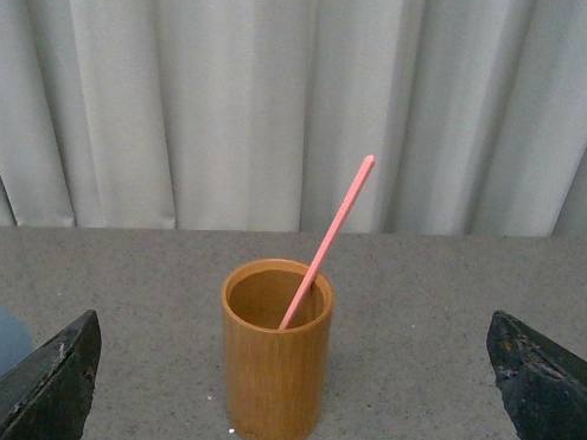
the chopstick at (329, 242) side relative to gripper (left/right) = Right.
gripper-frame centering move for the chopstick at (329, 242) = Right: 52 mm; down: 122 mm.
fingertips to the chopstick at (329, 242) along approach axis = 217 mm.
